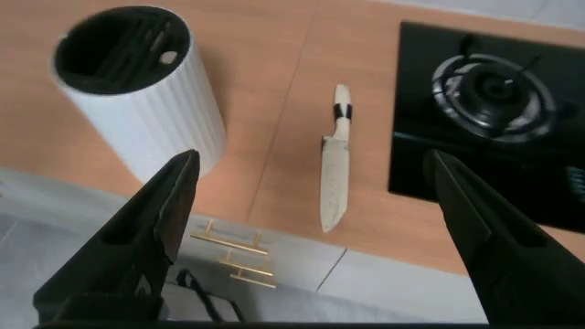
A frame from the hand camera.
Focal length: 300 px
Seen from the camera, point x=462, y=77 lies at a depth of 555mm.
The estimated depth of point x=344, y=224 from the camera is 434mm.
As the crow flies, point x=275, y=198 to point x=344, y=224 is 108mm.
